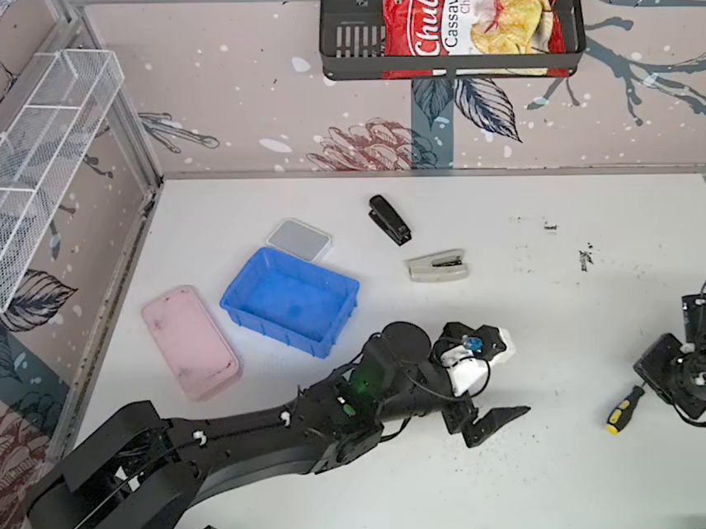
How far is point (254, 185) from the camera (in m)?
1.224
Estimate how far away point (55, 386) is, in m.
0.962
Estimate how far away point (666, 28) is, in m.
1.035
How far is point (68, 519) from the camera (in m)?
0.441
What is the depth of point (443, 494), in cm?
83.5
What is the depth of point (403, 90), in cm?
114.3
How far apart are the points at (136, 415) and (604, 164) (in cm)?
106.0
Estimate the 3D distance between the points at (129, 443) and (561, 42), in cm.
77.8
